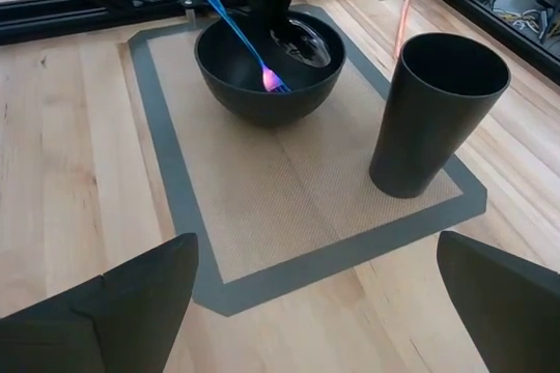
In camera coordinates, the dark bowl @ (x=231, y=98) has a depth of 30.7 cm.
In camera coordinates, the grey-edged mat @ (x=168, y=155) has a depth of 34.3 cm.
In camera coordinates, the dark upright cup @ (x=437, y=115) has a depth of 23.3 cm.
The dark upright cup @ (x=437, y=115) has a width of 7.0 cm.
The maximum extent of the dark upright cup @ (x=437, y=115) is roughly 14.0 cm.
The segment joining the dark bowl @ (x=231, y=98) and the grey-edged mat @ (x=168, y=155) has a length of 9.3 cm.
